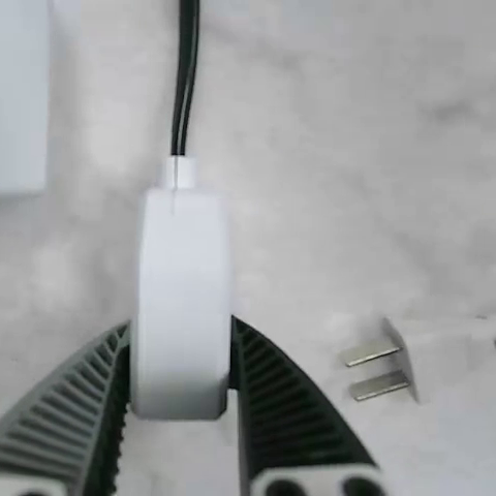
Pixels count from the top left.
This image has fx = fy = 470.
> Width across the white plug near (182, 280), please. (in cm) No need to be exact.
About 2 centimetres across.
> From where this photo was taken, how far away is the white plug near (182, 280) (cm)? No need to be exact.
10 centimetres, roughly.
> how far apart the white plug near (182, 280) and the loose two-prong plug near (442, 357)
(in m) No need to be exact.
They're about 0.08 metres apart.
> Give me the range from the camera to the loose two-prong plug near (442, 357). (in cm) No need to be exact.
It's 13 centimetres away.
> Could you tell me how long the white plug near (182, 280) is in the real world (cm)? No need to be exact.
Best guess, 6 centimetres.
